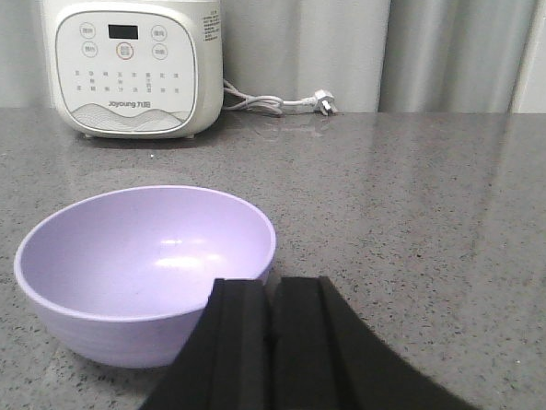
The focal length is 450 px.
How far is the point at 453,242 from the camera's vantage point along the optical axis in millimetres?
371

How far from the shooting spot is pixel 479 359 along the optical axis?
0.257 meters

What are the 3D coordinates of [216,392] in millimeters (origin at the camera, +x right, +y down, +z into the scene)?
(-9, 30, 73)

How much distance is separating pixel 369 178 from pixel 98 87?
30.9 centimetres

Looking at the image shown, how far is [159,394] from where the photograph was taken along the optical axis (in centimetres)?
7.3

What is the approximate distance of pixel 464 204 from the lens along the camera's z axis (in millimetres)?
437

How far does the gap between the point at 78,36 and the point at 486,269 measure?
1.453ft

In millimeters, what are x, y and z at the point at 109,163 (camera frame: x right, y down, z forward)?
(-176, -45, 490)

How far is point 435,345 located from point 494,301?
67 mm

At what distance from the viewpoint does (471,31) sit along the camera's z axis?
2.402 feet

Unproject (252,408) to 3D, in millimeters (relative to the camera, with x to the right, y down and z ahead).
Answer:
(-3, 31, 71)

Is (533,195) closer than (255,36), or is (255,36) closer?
(533,195)

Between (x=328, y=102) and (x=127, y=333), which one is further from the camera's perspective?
(x=328, y=102)

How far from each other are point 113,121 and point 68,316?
1.184 ft

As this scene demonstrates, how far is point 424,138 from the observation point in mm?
614

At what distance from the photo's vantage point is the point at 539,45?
0.710 m

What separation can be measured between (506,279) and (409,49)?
1.594ft

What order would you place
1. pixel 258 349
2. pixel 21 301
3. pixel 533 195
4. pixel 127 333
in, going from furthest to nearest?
pixel 533 195, pixel 21 301, pixel 127 333, pixel 258 349

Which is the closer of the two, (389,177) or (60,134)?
(389,177)

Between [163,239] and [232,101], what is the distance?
17.31 inches

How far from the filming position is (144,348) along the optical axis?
0.200m

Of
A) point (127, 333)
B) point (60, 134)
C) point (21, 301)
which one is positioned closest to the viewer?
point (127, 333)

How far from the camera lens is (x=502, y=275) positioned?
33.1 cm
